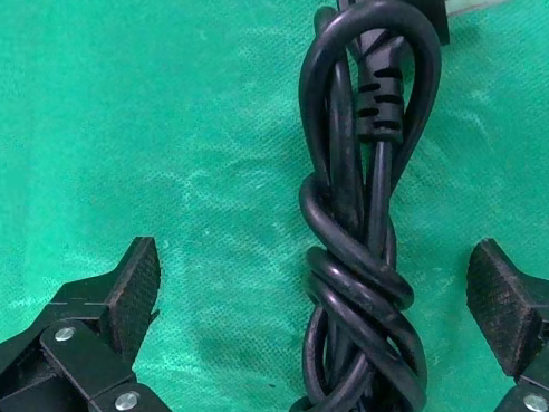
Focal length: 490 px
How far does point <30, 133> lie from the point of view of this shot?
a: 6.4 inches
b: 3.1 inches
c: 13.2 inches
a
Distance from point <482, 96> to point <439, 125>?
0.6 inches.
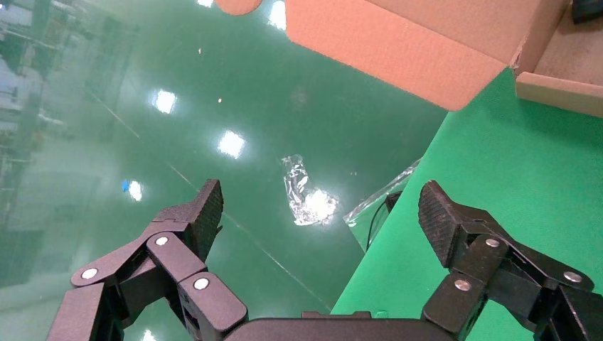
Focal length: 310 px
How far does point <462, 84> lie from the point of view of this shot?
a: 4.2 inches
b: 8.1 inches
b
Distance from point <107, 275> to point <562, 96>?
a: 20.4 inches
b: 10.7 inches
b
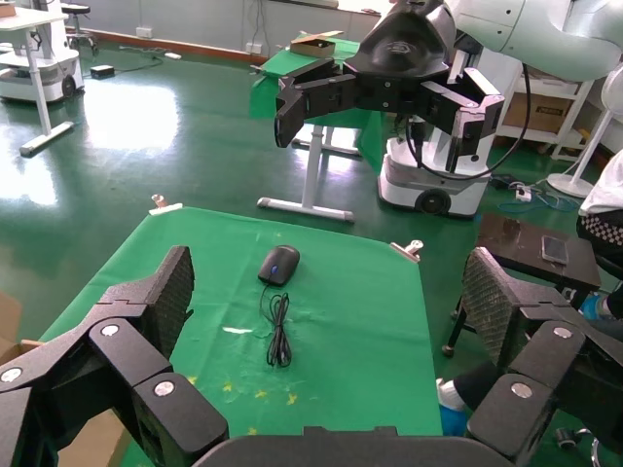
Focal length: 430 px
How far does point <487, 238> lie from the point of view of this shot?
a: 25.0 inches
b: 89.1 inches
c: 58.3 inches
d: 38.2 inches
c
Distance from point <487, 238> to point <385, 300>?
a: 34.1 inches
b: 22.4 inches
a
